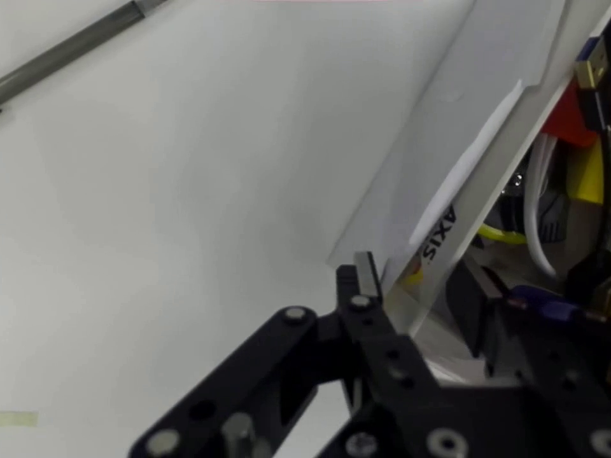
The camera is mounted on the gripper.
Find the depth of the surface at (243, 263). No need to be exact.
=> That's 9 inches.
How far away does the surface at (510, 77) sit from the point where this was shot? No need to be exact.
=> Around 6 inches.
Work out how far the surface at (280, 127) is from the camera's viewpoint. No need to be exact.
=> The camera is 9 inches from the surface at (280, 127).
Is the surface at (309, 18) in excess of 21 inches from the lens? Write 1 for yes and 0 for no.
=> 0
Judging from the image, how far is the surface at (230, 221) from the surface at (144, 352)? No need to be exact.
=> My estimate is 3 inches.
Compute the depth of the surface at (144, 352) in camera coordinates. No need to be exact.
=> Roughly 9 inches from the viewpoint.
Are the camera and the surface at (209, 285) separated by more than 4 inches? Write 1 for yes and 0 for no.
=> 1
Give me the range from the camera to the surface at (230, 221). No need to be exact.
=> The camera is 9 inches from the surface at (230, 221).
